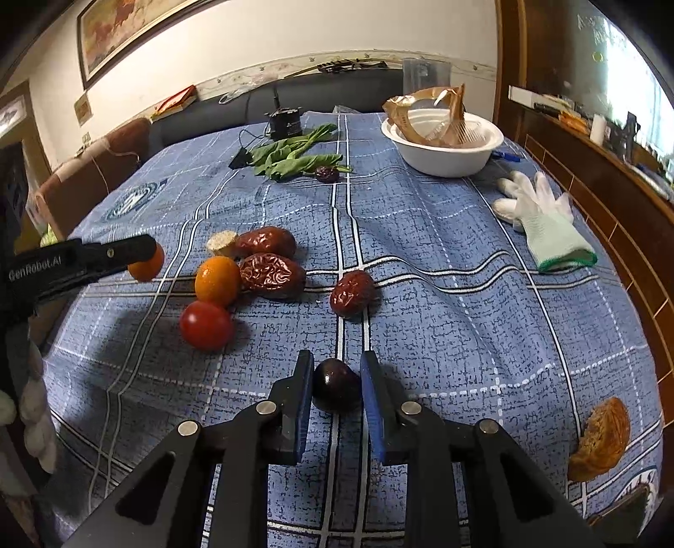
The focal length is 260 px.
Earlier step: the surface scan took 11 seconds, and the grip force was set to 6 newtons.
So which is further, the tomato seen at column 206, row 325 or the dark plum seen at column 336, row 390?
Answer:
the tomato
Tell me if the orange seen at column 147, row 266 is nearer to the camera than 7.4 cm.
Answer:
no
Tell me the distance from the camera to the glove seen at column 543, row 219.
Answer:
approximately 16.8 cm
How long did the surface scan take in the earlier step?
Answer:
The surface scan took 11 seconds.
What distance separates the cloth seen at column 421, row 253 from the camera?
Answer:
approximately 18.3 cm
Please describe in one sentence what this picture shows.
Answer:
The picture shows a gripper with a dark, round object between its jaws above a surface covered in blue patterned cloth, on which there are red and orange fruit-like items, green leaves, a white bowl and a glove, while a second gripper is visible on the left.
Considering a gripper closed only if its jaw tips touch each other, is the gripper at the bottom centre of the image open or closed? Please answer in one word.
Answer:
Open
